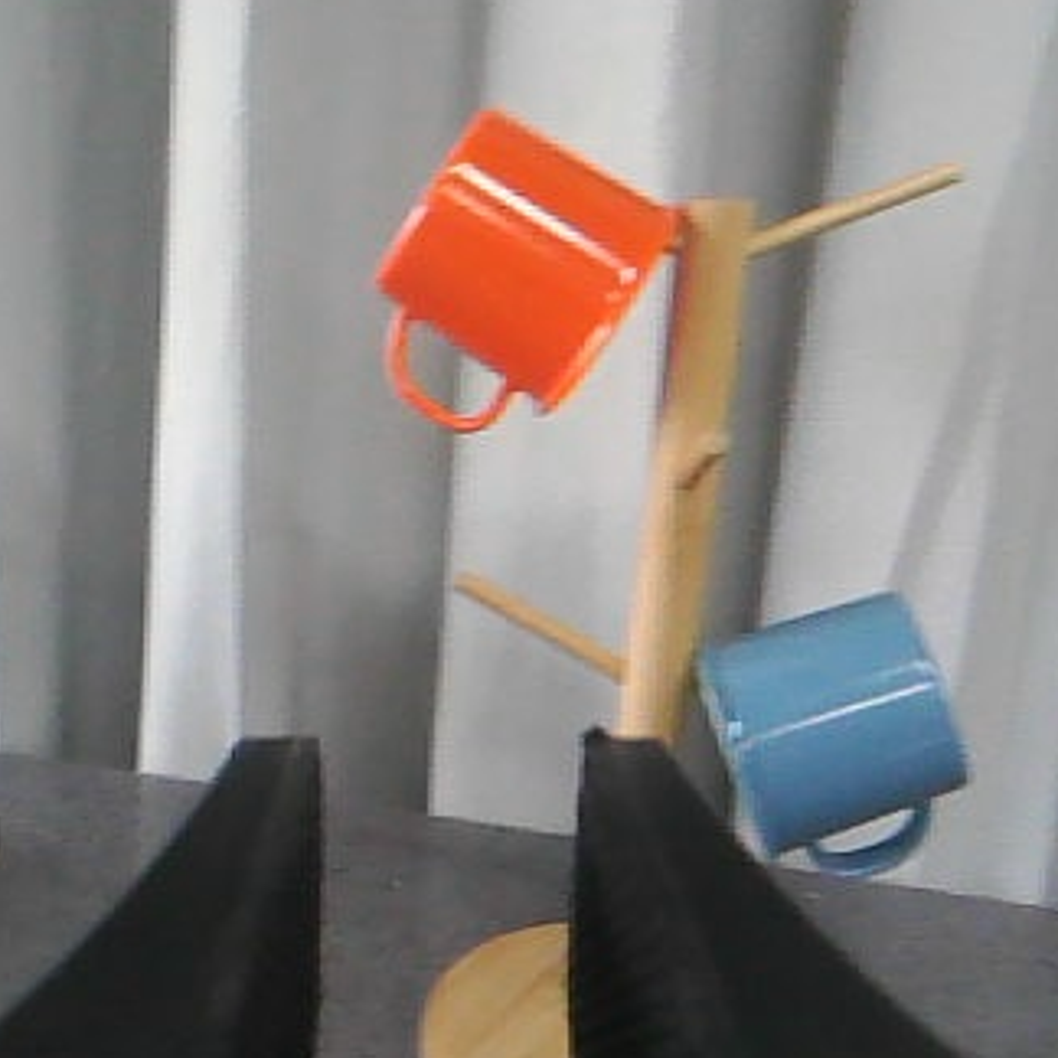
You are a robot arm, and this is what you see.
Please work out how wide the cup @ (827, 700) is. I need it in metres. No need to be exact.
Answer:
Around 0.07 m, I'd say.
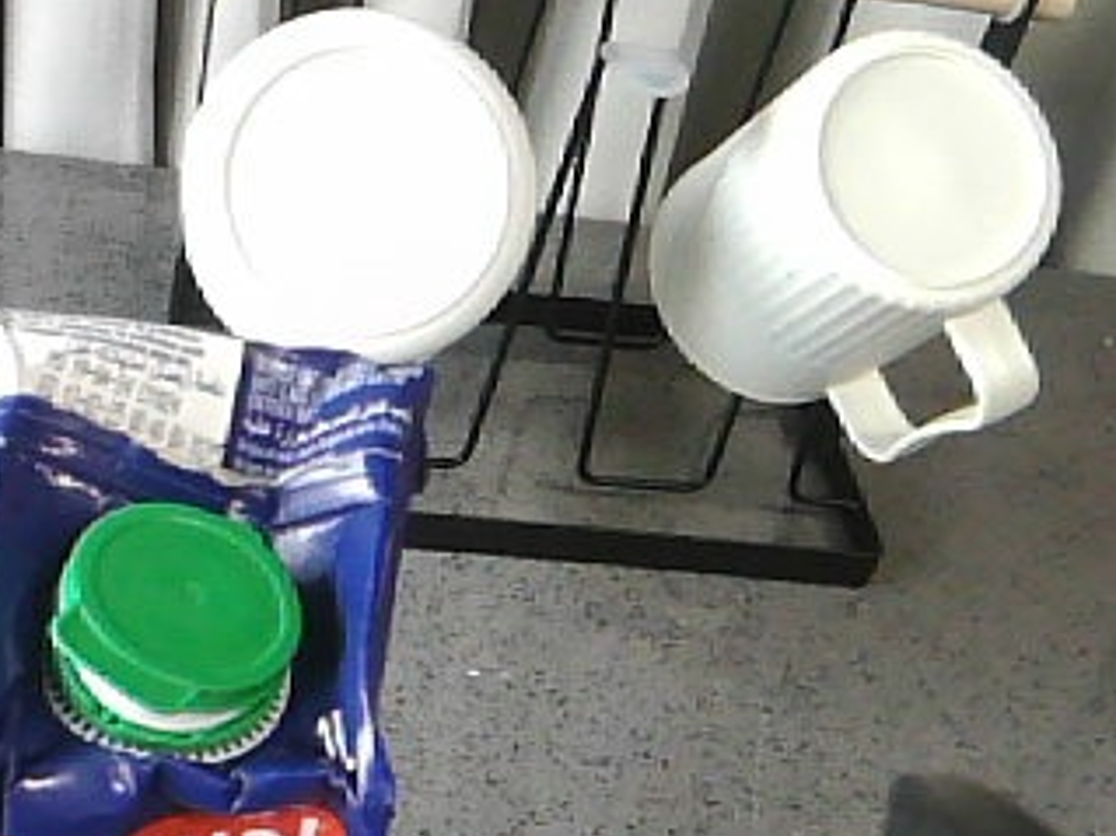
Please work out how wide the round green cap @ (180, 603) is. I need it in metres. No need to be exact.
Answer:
Around 0.03 m, I'd say.
